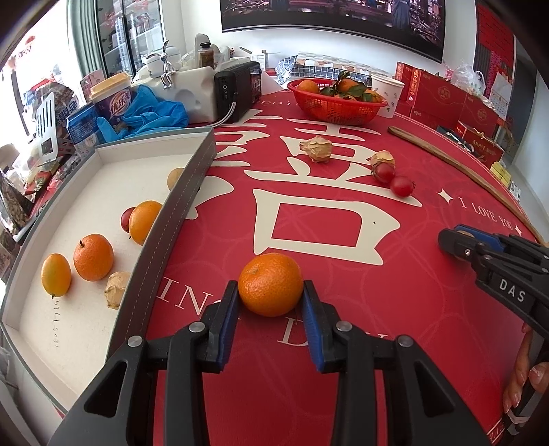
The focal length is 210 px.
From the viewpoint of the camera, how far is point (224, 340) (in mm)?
75

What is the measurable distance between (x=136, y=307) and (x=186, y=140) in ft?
0.648

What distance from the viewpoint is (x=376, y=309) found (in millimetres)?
118

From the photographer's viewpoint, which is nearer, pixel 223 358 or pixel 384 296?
pixel 223 358

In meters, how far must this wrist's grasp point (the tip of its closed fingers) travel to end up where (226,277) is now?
0.030

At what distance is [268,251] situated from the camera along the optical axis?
0.149 meters

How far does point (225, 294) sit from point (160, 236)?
0.065m

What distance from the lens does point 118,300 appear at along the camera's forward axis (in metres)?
0.100

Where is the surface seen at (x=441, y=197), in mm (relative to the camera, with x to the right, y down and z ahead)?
(201, -43, 184)

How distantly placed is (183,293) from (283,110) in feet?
1.093

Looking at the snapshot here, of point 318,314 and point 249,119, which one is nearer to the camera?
point 318,314

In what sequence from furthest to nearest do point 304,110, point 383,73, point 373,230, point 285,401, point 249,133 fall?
point 383,73, point 304,110, point 249,133, point 373,230, point 285,401

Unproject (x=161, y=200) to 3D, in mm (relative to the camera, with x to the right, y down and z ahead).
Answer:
(-104, -33, 183)

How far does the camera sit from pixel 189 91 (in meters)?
0.254

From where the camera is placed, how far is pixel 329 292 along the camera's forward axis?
0.419 ft

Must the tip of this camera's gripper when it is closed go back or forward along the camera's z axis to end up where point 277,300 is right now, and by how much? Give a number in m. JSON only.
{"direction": "back", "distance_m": 0.031}

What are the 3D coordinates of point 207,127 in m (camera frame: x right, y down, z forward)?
(-0.069, -0.120, 0.208)

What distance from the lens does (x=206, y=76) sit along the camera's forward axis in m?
0.236

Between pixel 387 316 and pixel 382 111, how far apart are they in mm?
398

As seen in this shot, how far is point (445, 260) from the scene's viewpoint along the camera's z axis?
0.135m

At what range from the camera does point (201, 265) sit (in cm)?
14.3

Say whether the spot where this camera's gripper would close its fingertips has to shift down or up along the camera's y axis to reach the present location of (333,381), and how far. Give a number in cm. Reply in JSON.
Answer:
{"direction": "down", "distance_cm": 4.7}

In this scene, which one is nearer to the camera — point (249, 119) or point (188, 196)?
point (188, 196)

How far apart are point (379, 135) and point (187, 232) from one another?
0.995 feet

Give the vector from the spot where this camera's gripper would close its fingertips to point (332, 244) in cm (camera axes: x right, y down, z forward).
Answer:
(4.7, -2.7, 2.0)

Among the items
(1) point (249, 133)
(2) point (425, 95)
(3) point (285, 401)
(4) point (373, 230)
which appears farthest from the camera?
(2) point (425, 95)

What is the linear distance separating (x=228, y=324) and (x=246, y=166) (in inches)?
6.76
